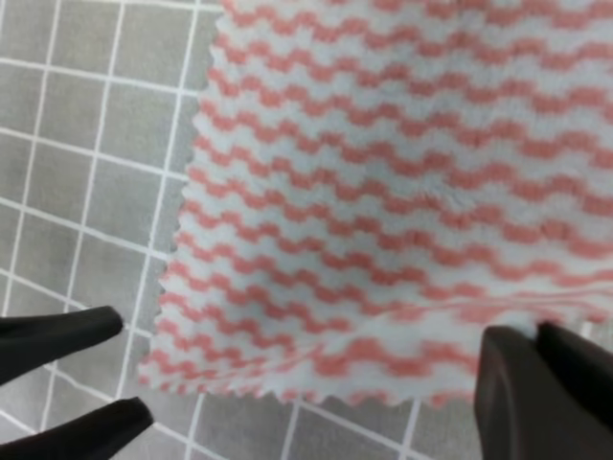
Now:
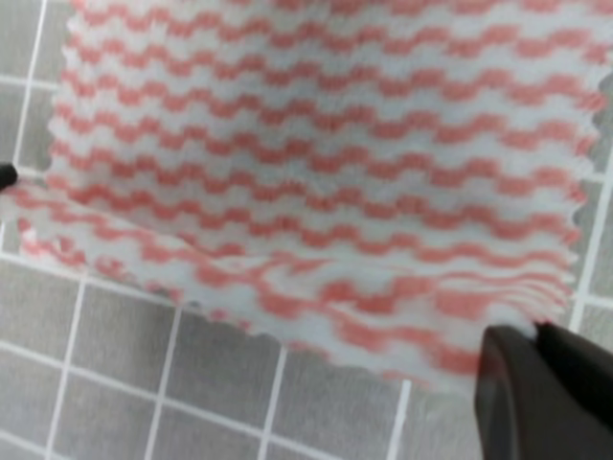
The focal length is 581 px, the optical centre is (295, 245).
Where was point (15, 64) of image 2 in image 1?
[167, 74]
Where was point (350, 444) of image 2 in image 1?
out of view
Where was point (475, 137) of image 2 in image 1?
out of view
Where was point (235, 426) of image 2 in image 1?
[372, 437]
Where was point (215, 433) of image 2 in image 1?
[352, 442]
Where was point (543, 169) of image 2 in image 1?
out of view
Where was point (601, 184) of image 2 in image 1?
out of view
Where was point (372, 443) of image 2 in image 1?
out of view
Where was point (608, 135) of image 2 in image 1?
out of view
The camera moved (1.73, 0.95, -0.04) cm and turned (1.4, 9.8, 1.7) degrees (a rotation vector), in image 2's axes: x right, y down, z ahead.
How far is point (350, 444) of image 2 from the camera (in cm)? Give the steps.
Same point in image 1: out of view, so can't triangulate
Depth by eye ≈ 22.0 cm
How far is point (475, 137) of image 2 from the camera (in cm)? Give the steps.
Same point in image 1: out of view, so can't triangulate
Depth by eye ≈ 16.9 cm
